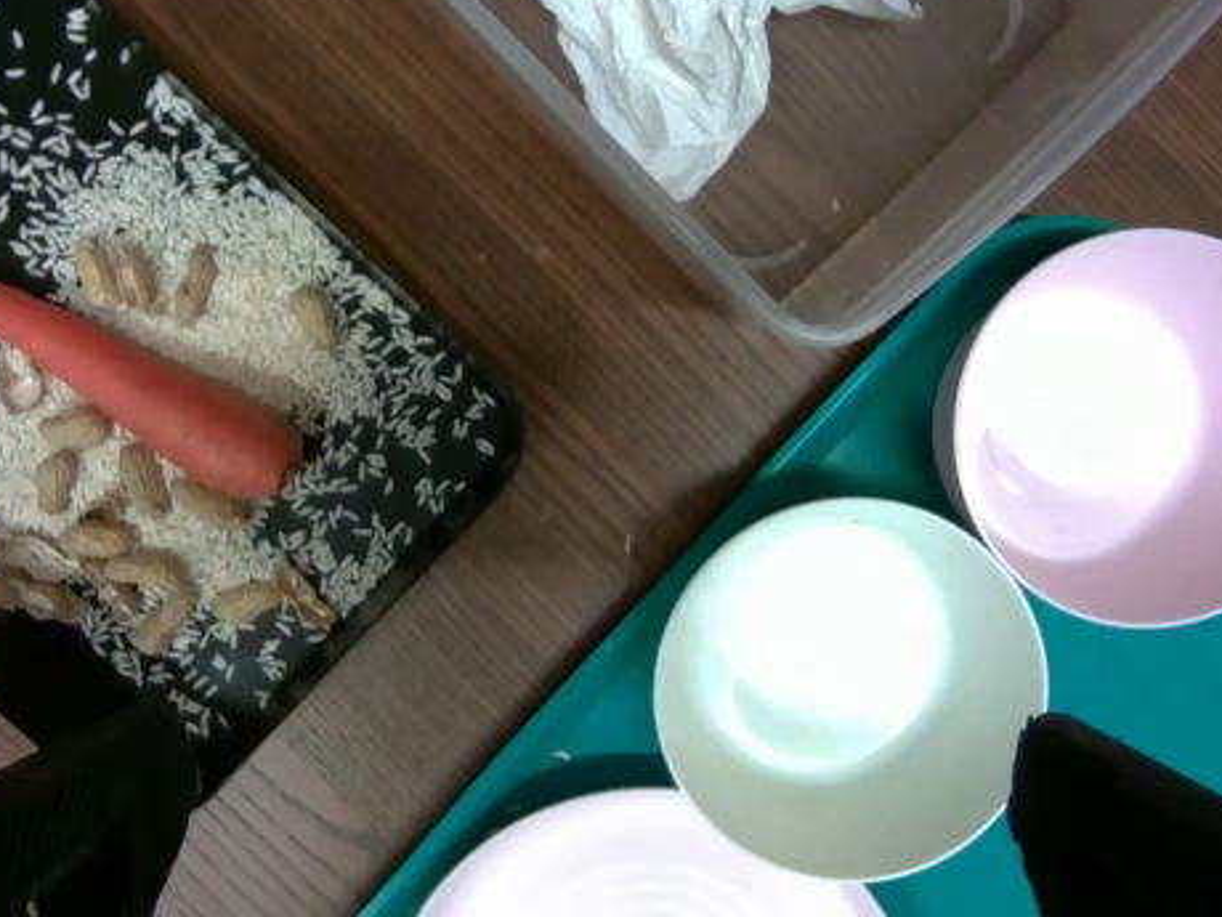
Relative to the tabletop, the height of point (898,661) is 1.6 cm.
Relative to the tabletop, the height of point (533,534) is 0.0 cm.
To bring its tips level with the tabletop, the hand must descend 21.1 cm.
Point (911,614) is 1.8 cm above the tabletop.
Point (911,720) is 1.7 cm above the tabletop.
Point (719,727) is 1.9 cm above the tabletop.
